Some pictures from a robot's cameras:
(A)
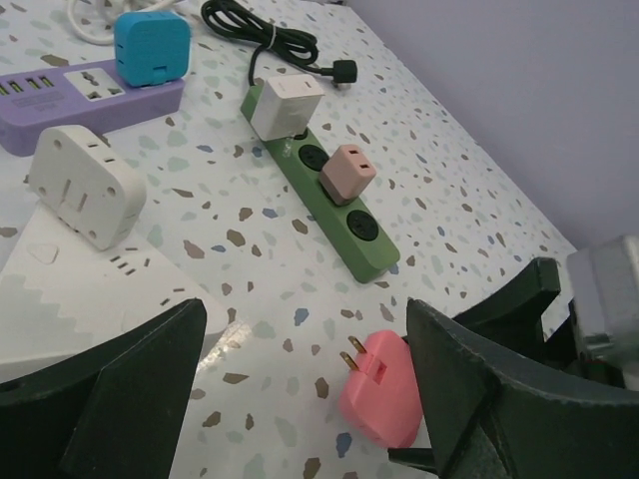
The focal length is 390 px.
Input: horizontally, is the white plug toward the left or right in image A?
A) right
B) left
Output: B
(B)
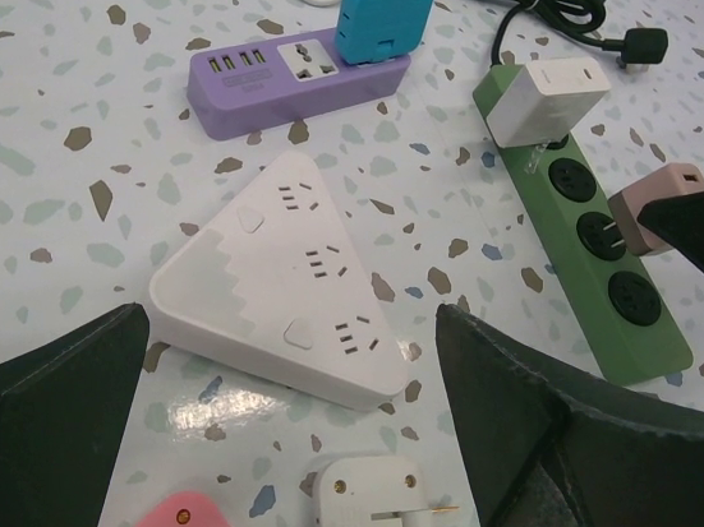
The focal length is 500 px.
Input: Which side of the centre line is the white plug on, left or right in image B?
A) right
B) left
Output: A
